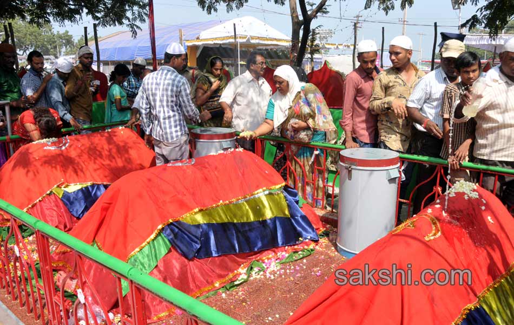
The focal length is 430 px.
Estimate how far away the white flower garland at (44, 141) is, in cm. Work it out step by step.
Opposite edges: (31, 142), (57, 140)
Actual size ≈ 29.4 cm
Apparent size = √((57 − 31)² + (142 − 140)²) = 26 px
Distance = focal length × actual size / apparent size = 430 × 29.4 / 26 = 486.2 cm
